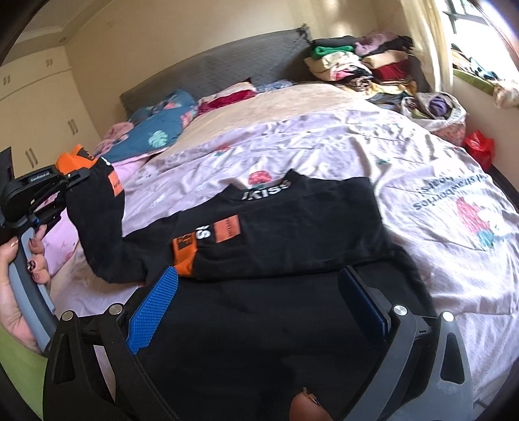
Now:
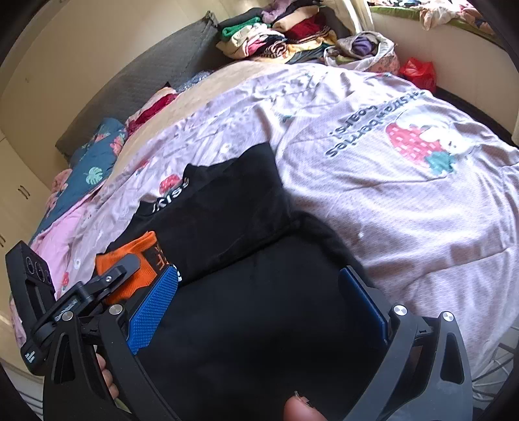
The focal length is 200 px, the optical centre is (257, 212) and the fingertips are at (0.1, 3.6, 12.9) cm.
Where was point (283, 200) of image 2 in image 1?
[384, 232]
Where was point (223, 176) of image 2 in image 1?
[329, 193]
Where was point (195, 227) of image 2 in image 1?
[296, 229]
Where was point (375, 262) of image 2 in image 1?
[437, 295]
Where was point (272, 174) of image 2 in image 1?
[375, 208]
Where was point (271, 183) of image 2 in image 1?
[376, 216]
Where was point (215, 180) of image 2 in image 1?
[320, 194]
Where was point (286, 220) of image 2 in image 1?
[386, 248]
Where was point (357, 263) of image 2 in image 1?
[428, 293]
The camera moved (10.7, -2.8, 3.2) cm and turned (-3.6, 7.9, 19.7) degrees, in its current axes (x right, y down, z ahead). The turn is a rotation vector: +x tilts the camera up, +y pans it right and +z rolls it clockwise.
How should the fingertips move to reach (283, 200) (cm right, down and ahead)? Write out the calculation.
Match in image 1: (384, 232)
Lens distortion: too large to triangulate
Depth ≈ 21.9 cm
Right of the camera = (x - centre x) * depth / focal length = (283 - 257) * 21.9 / 200 = 2.8 cm
Down from the camera = (y - centre y) * depth / focal length = (200 - 212) * 21.9 / 200 = -1.3 cm
Offset = (right, down, depth) - fingertips = (2.8, -1.3, 21.9) - (0.1, 3.6, 12.9) = (2.7, -4.9, 9.0) cm
Between the fingers? no
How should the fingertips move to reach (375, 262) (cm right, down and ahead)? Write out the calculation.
Match in image 1: (437, 295)
Lens distortion: significant, but it mostly cancels in the depth
Corrected for the turn = (437, 295) rotated by (3.6, -7.9, -19.7) degrees = (403, 220)
Parallax in y = 220 - 262 = -42 px
Pixels from centre = 220 - 212 = 8 px
Depth = (focal length * move down - pixels from centre * move ahead) / parallax = (200 * (-2.8) - 8 * 3.2) / (-42) = (-560 - 25.6) / (-42) = -585.6 / (-42) = 13.9 cm
Right of the camera ≈ 9.6 cm
Down from the camera ≈ 4.1 cm
Offset = (right, down, depth) - fingertips = (9.6, 4.1, 13.9) - (0.1, 3.6, 12.9) = (9.5, 0.5, 1.0) cm
Between the fingers? no
